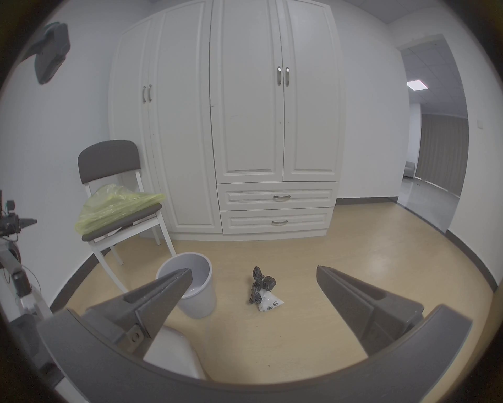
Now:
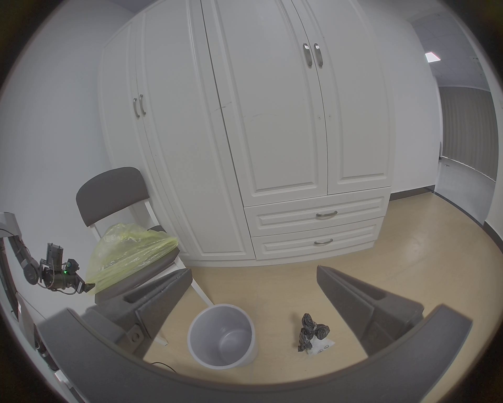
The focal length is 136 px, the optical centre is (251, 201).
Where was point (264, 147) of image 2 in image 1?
[237, 139]
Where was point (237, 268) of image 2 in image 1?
[206, 242]
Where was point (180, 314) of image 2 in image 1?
[150, 275]
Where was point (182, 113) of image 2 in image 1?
[180, 106]
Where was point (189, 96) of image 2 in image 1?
[188, 94]
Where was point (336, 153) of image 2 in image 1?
[290, 149]
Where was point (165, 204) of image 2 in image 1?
[153, 176]
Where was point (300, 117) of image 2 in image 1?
[266, 121]
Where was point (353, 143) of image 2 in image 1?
[305, 143]
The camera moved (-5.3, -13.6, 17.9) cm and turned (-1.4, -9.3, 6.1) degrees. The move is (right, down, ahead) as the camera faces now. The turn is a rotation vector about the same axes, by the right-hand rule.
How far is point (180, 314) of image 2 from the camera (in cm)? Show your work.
In image 1: (150, 275)
Lens distortion: too large to triangulate
Depth ≈ 56.7 cm
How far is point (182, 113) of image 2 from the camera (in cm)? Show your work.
In image 1: (180, 106)
Lens distortion: too large to triangulate
Depth ≈ 47.5 cm
